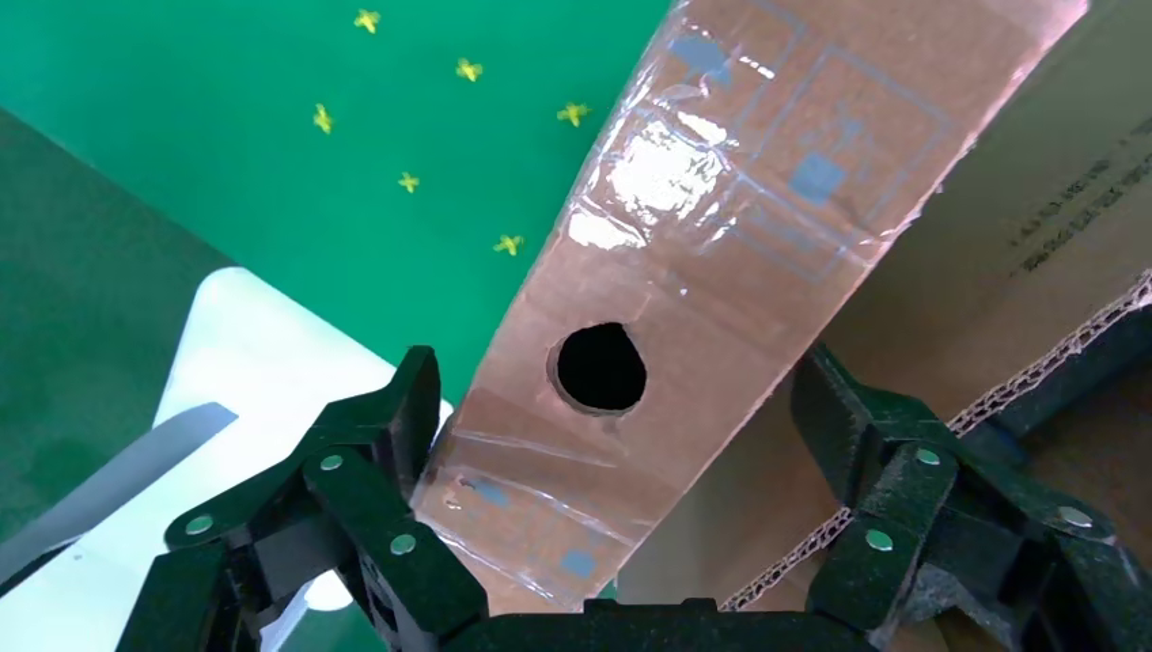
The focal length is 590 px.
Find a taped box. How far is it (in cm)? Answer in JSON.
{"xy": [806, 107], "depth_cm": 9.5}
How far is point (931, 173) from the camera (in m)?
0.097
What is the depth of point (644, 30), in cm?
28.5
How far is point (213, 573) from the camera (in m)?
0.081
